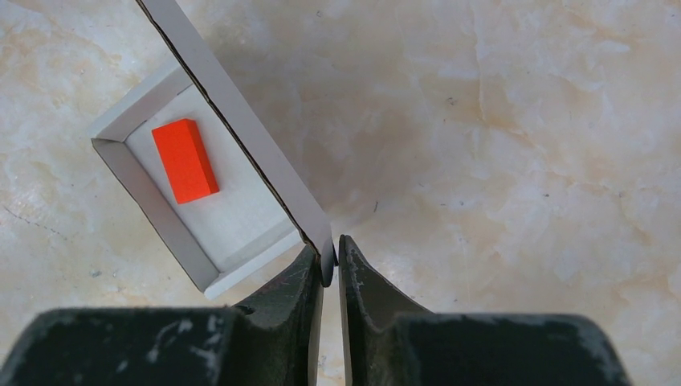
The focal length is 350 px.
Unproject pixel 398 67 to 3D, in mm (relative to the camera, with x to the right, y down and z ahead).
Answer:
(37, -81, 221)

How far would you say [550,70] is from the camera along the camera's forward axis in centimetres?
21.6

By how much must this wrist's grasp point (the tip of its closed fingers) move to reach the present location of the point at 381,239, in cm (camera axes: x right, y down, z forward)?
(3.1, 0.9, 8.4)

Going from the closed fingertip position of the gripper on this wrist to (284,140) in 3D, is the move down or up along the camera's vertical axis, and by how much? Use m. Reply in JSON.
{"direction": "up", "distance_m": 0.057}

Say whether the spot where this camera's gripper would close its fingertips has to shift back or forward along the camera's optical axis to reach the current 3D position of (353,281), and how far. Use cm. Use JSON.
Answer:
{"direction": "back", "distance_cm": 5.5}

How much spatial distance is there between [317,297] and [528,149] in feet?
0.575

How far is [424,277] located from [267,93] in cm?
16.1

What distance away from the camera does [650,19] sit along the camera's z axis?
21.0 centimetres

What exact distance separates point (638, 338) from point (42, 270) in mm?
419

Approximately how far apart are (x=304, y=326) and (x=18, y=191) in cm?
27.7

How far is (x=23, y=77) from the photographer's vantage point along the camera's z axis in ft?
0.772

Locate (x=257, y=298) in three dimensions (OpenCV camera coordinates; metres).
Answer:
(-0.020, 0.024, 0.082)

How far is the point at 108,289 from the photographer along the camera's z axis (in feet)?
0.814

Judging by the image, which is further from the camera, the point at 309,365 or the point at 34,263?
the point at 34,263

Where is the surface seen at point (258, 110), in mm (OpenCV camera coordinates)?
(-54, -56, 229)

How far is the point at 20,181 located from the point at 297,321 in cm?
28.1

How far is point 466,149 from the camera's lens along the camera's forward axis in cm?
22.4

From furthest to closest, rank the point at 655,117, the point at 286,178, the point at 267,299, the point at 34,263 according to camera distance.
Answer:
the point at 34,263 > the point at 655,117 > the point at 286,178 > the point at 267,299

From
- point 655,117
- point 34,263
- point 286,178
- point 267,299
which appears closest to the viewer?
point 267,299

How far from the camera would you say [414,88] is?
222 millimetres

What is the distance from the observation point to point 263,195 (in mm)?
232

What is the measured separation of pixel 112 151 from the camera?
228mm

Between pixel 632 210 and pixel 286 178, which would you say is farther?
pixel 632 210

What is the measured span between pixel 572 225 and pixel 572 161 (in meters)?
0.042

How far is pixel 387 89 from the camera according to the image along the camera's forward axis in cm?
22.3

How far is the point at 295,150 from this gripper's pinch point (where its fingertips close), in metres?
0.099

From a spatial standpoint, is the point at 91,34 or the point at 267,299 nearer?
the point at 267,299
